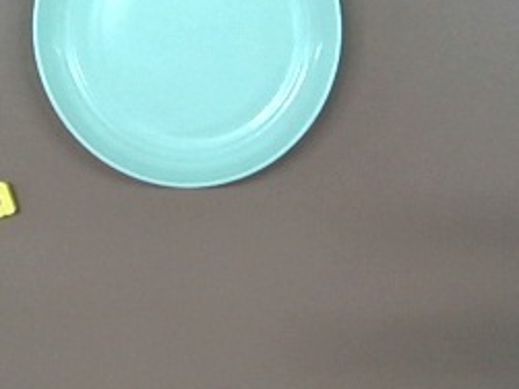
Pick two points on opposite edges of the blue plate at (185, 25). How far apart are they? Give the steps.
True size ≈ 19.7 cm
Opposite edges: (34, 28), (340, 28)
Apparent size = 340 - 34 = 306 px
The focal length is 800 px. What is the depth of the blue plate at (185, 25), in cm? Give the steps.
Depth = focal length * true size / apparent size = 800 * 19.7 / 306 = 51.5 cm
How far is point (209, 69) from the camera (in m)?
0.539
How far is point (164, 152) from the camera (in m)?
0.549
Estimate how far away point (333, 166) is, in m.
0.559
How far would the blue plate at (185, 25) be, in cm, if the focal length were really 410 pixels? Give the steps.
Depth = focal length * true size / apparent size = 410 * 19.7 / 306 = 26.4 cm
